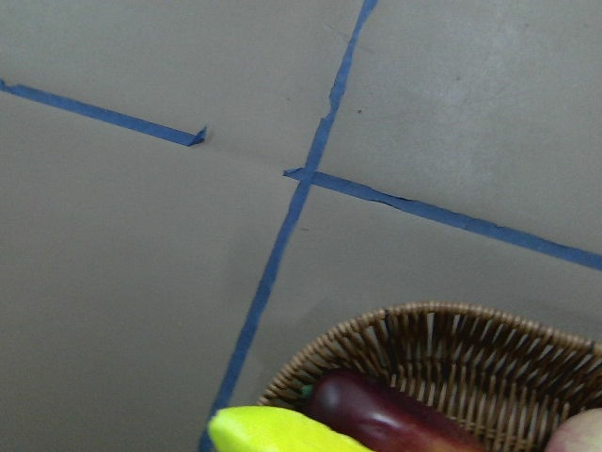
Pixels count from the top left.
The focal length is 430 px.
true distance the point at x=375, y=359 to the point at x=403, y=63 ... 21 centimetres
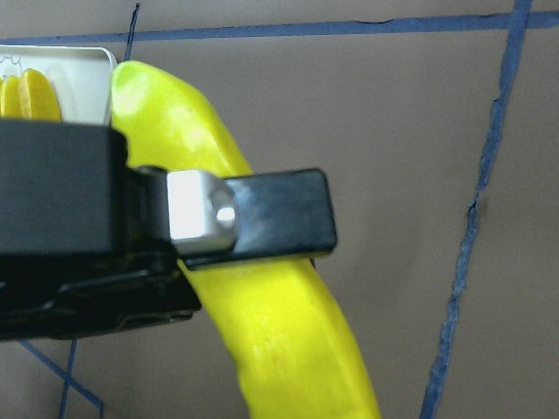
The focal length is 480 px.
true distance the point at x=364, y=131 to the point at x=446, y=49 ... 7 centimetres
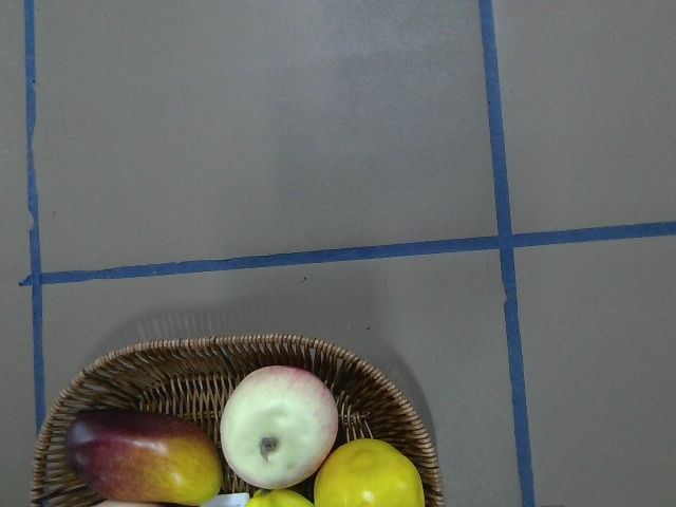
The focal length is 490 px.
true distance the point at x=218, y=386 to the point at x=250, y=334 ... 5 centimetres
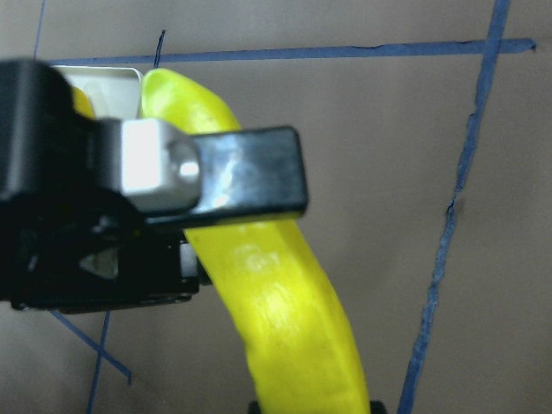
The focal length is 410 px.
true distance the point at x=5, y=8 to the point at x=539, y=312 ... 111 centimetres
